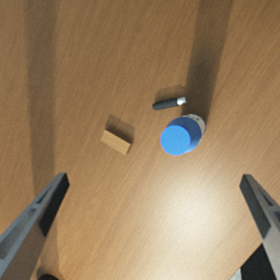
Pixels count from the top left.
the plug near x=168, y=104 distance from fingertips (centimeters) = 20.8
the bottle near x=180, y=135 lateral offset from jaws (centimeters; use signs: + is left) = -2.6
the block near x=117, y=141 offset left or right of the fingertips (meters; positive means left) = 0.064
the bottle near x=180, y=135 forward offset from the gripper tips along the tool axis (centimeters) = 7.8
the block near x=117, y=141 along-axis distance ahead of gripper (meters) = 0.200
